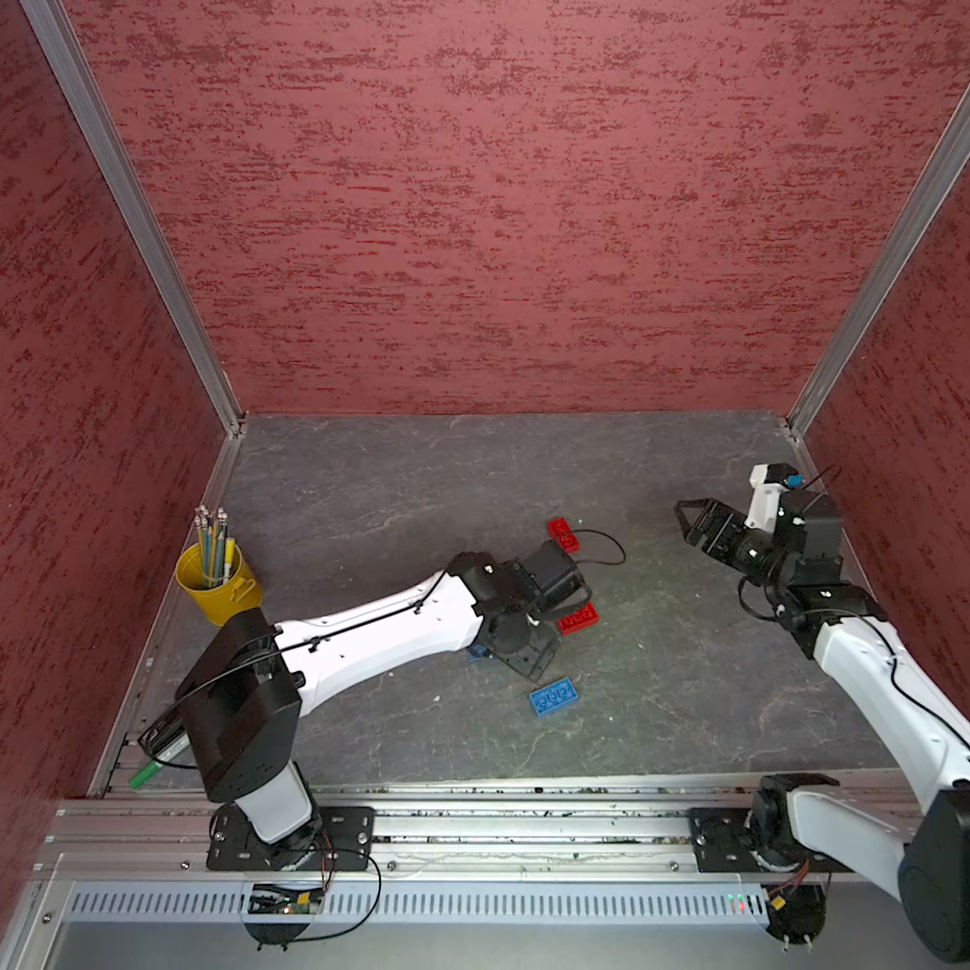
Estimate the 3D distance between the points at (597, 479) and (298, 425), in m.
0.62
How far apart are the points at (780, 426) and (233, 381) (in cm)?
113.9
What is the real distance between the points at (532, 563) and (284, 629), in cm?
27.3
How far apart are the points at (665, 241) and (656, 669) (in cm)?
67.9
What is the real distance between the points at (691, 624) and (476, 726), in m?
0.38
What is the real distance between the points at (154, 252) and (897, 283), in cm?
122.4
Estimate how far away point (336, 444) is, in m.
1.19
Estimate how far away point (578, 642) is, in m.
0.93
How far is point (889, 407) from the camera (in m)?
1.01
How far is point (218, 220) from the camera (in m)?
0.94
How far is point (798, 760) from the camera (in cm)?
82.6
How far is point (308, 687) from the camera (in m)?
0.45
